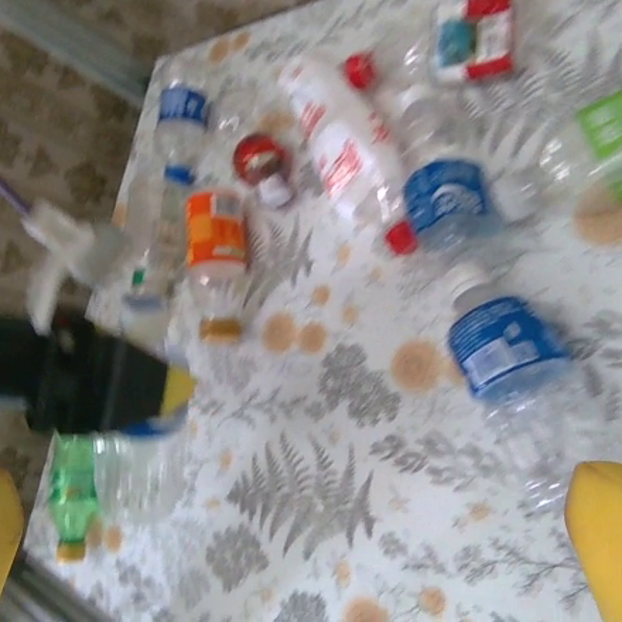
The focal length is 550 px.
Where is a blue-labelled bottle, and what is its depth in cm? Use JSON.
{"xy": [526, 382], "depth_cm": 32.7}
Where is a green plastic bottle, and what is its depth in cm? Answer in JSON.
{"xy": [74, 505], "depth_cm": 58.6}
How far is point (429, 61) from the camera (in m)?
0.458
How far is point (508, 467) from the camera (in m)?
0.368
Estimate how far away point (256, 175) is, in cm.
55.0
